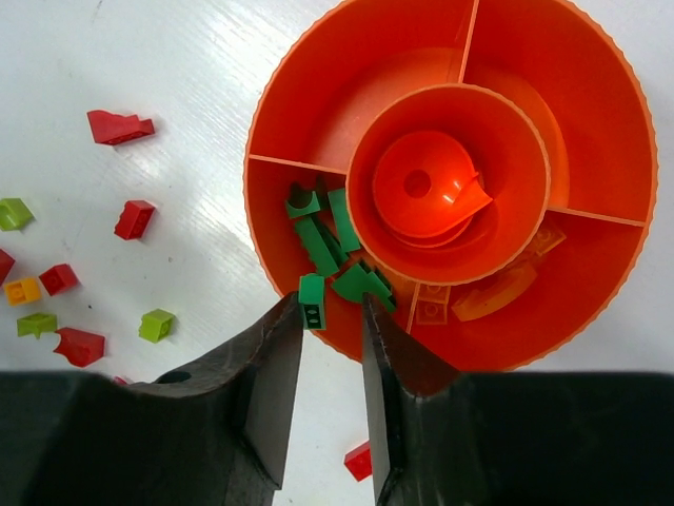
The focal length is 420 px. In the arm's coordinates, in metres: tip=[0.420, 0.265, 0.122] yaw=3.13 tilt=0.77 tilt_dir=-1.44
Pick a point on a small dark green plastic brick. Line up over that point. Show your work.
Small dark green plastic brick: pixel (313, 300)
Where the gripper would land: (330, 302)
Error right in the image: about -0.004 m
Error up in the image: about 0.003 m
Image right, in the arm's axes = (cos(yaw), sin(yaw)) = (cos(3.13), sin(3.13)) = (-1.000, 0.012)
Image up, in the arm's axes = (-sin(yaw), cos(yaw)) = (-0.012, -1.000)
Move = error right * image right + error up * image up = -0.004 * (-1.000, 0.012) + 0.003 * (-0.012, -1.000) = (0.004, -0.003) m
New position = tip + move = (0.420, 0.265) + (0.004, -0.003) = (0.424, 0.262) m
Length of the move = sqrt(0.004^2 + (-0.003)^2) = 0.005 m
Lined up before moving (within 0.02 m)? 0.005 < 0.02, so yes
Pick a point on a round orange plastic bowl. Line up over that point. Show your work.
Round orange plastic bowl: pixel (632, 127)
Where the gripper would land: (330, 302)
Error right in the image: about 0.105 m
Error up in the image: about 0.062 m
Image right, in the arm's axes = (cos(yaw), sin(yaw)) = (cos(3.13), sin(3.13)) = (-1.000, 0.012)
Image up, in the arm's axes = (-sin(yaw), cos(yaw)) = (-0.012, -1.000)
Move = error right * image right + error up * image up = 0.105 * (-1.000, 0.012) + 0.062 * (-0.012, -1.000) = (-0.106, -0.061) m
New position = tip + move = (0.420, 0.265) + (-0.106, -0.061) = (0.314, 0.204) m
Length of the move = sqrt((-0.106)^2 + (-0.061)^2) = 0.122 m
Lined up before moving (within 0.02 m)? 0.122 >= 0.02, so no
